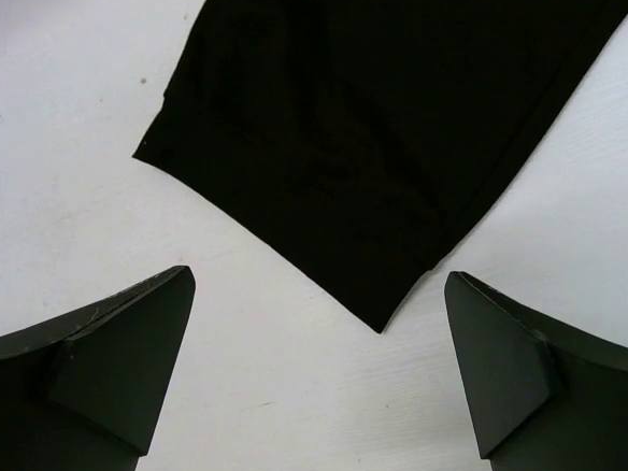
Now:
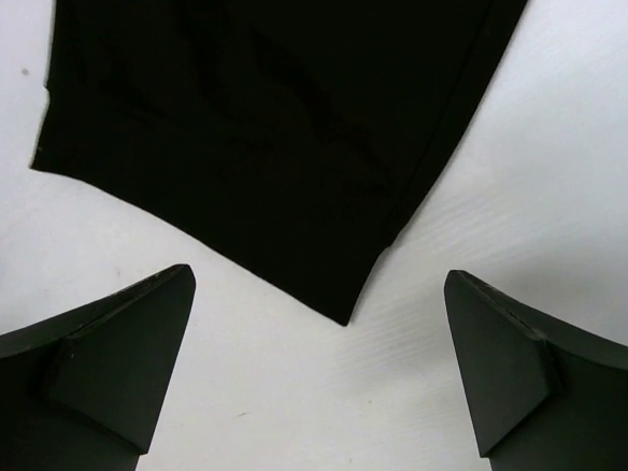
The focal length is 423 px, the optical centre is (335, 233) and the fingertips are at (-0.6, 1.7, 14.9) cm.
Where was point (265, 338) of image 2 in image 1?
[304, 335]
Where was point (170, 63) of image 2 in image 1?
[274, 96]
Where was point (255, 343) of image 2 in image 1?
[294, 339]
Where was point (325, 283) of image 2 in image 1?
[369, 294]
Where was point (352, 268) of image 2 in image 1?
[394, 284]
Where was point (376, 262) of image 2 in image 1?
[417, 282]
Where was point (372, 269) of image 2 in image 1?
[412, 288]
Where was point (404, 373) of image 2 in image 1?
[425, 383]
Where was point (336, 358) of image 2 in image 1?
[364, 362]
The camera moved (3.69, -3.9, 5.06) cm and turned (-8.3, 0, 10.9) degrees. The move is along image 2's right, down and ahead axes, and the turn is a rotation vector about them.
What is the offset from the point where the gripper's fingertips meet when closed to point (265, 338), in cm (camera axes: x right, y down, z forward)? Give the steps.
In image 1: (304, 335)
Lens distortion: small
Without the rotation = (304, 335) rotated by (8.3, 0, -10.9) degrees = (318, 276)
Parallax in y = 276 - 338 = -62 px
Pixels from centre = 276 - 233 = 43 px
Depth = (focal length * move down - pixels from centre * move ahead) / parallax = (423 * (-3.9) - 43 * 5.06) / (-62) = (-1649.7 - 217.58) / (-62) = -1867.28 / (-62) = 30.1 cm
Right of the camera = (x - centre x) * depth / focal length = (265 - 335) * 30.1 / 423 = -5.0 cm
Down from the camera = (y - centre y) * depth / focal length = (338 - 233) * 30.1 / 423 = 7.5 cm
Offset = (right, down, depth) - fingertips = (-5.0, 7.5, 30.1) - (-0.6, 1.7, 14.9) = (-4.4, 5.8, 15.2) cm
Between the fingers? no
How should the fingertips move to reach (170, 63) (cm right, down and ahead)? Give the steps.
In image 1: (274, 96)
Lens distortion: small
Without the rotation = (274, 96) rotated by (8.3, 0, -10.9) degrees = (238, 40)
Parallax in x = 238 - 170 = 68 px
Pixels from centre = 238 - 335 = -97 px
Depth = (focal length * move right - pixels from centre * move ahead) / parallax = (423 * 3.69 - (-97) * 5.06) / 68 = (1560.87 - (-490.82)) / 68 = 2051.69 / 68 = 30.2 cm
Right of the camera ≈ -11.9 cm
Down from the camera ≈ -12.2 cm
Offset = (right, down, depth) - fingertips = (-11.9, -12.2, 30.2) - (-0.6, 1.7, 14.9) = (-11.3, -13.9, 15.3) cm
Between the fingers? no
